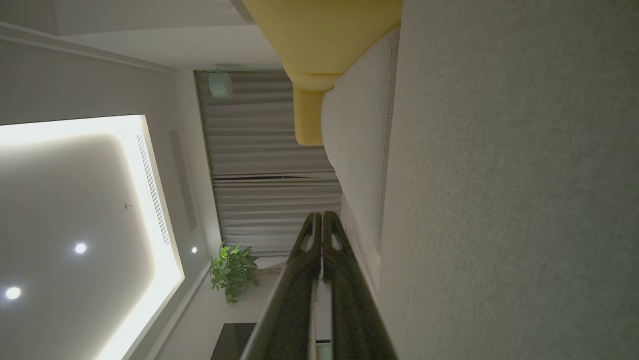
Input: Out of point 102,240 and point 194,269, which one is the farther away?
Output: point 194,269
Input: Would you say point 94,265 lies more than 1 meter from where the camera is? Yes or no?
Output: yes
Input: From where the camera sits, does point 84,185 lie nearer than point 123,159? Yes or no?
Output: yes
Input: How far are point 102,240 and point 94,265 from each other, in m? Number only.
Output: 0.24
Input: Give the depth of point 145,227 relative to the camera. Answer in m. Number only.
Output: 2.87
